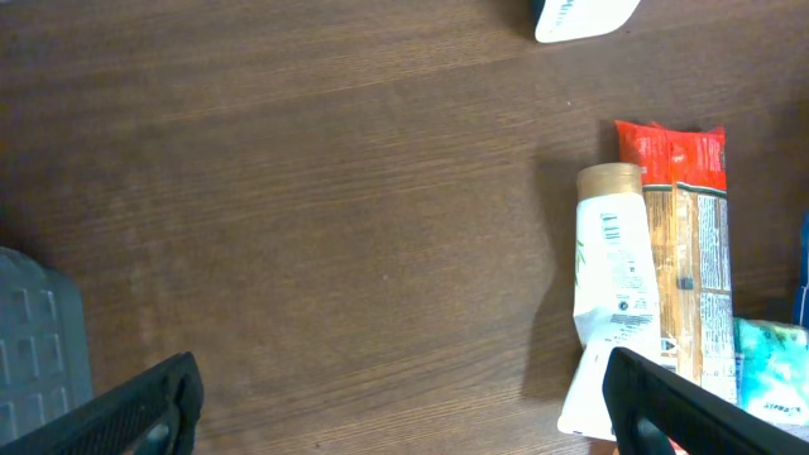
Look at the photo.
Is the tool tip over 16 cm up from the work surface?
Yep.

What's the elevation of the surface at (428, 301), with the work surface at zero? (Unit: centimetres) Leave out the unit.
0.0

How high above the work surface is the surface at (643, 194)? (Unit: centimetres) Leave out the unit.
2.9

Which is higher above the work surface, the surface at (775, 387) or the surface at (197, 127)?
surface at (775, 387)

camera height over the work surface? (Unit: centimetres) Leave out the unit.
34.7

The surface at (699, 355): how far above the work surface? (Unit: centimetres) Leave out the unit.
3.6

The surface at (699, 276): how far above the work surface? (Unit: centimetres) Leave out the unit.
3.6

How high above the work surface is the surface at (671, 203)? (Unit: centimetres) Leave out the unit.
3.4

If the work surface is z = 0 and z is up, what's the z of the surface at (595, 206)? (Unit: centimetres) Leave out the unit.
3.1

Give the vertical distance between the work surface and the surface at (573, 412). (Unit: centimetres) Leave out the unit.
2.6

